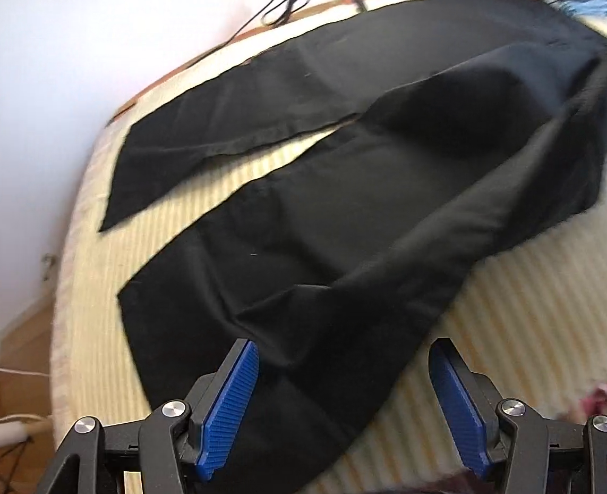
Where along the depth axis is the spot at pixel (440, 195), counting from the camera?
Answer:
Estimated at 7.1 inches.
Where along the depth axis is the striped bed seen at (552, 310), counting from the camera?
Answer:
Estimated at 5.1 inches.
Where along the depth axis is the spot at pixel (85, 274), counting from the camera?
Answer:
Estimated at 10.7 inches.
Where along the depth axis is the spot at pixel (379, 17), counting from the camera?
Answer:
Estimated at 13.9 inches.
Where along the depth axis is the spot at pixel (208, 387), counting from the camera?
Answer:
Estimated at 3.5 inches.
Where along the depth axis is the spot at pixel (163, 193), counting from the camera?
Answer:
Estimated at 10.9 inches.
